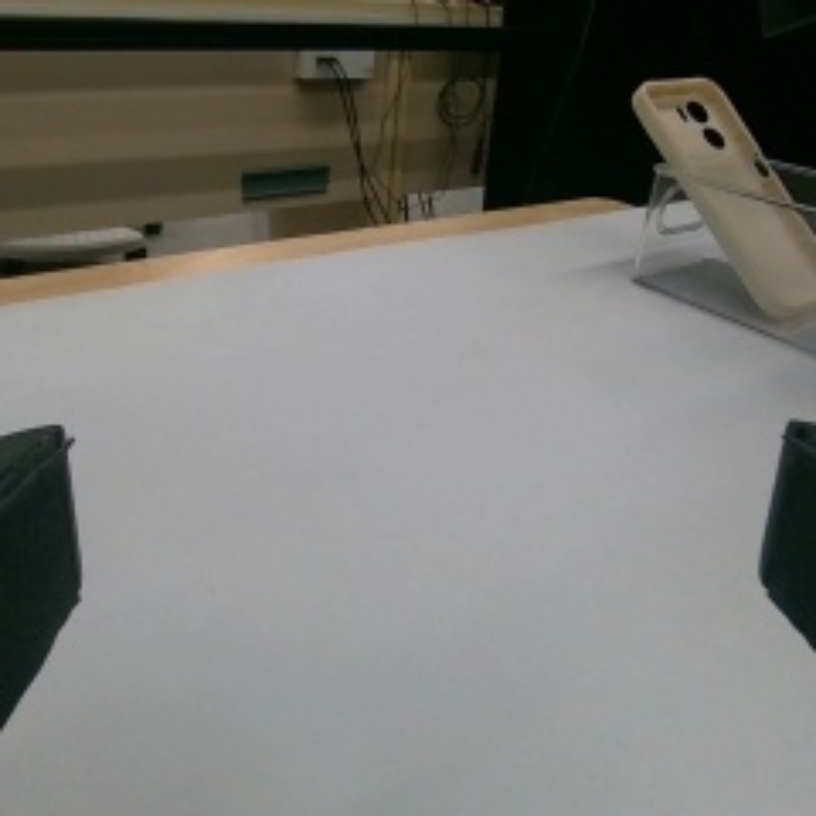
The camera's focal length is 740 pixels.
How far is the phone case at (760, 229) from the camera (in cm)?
46.8
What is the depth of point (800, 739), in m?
0.186
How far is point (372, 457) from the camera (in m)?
0.289
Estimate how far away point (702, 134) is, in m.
0.477
